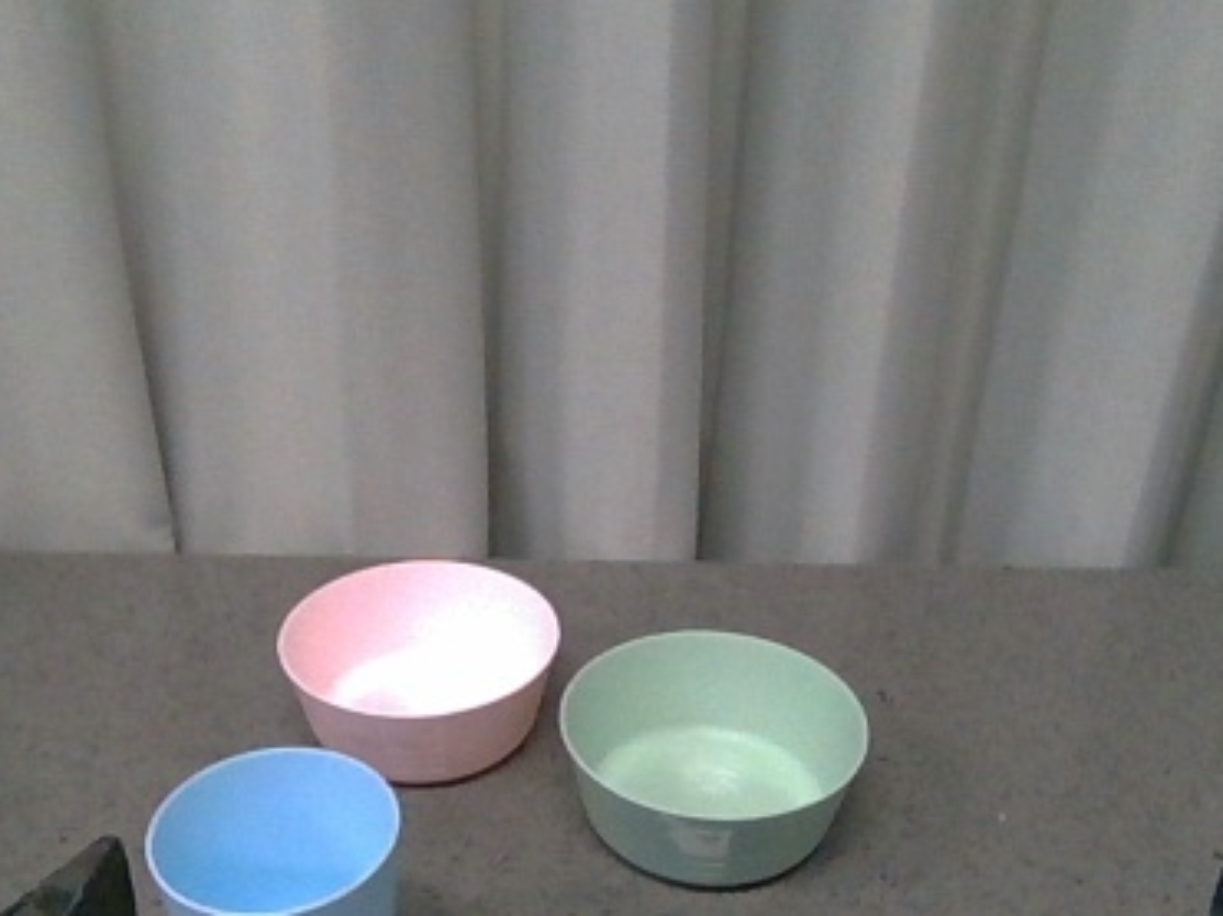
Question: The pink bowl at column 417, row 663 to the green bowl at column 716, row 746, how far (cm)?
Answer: 14.6 centimetres

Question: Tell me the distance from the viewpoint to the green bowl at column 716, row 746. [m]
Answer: 0.554 metres

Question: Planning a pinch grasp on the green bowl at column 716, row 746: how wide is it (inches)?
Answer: 4.5 inches

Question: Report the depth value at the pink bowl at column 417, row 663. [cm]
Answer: 60.9 centimetres

